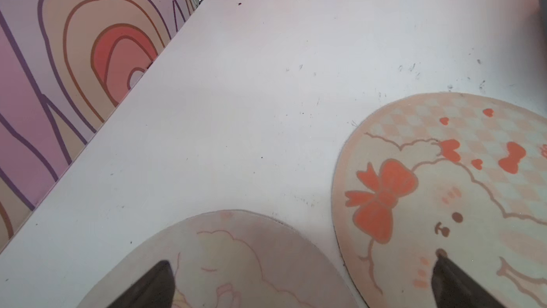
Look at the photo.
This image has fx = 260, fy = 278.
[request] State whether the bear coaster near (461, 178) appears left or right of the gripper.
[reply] Looks like right.
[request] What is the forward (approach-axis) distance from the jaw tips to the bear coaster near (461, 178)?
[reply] 0.078 meters ahead.
